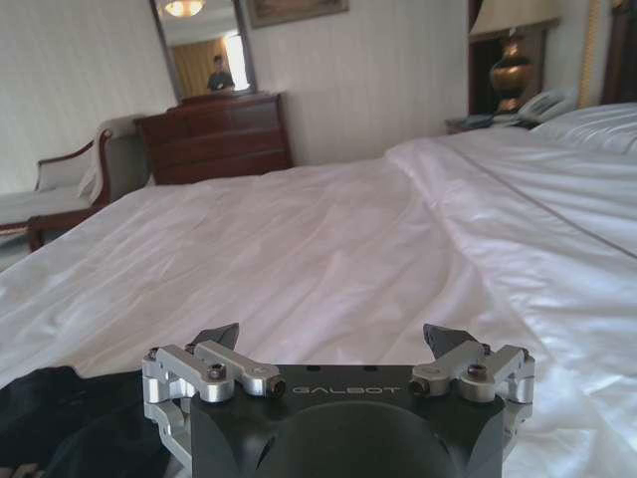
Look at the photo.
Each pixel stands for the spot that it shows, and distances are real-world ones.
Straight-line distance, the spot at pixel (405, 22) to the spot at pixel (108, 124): 2.4 m.
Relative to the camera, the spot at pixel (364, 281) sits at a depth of 0.7 m.
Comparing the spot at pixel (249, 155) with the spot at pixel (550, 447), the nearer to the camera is the spot at pixel (550, 447).
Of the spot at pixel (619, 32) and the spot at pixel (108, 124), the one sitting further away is the spot at pixel (108, 124).
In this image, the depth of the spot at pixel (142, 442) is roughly 0.4 m.
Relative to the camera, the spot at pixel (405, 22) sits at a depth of 3.1 m.
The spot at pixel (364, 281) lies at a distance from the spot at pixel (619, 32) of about 1.7 m.
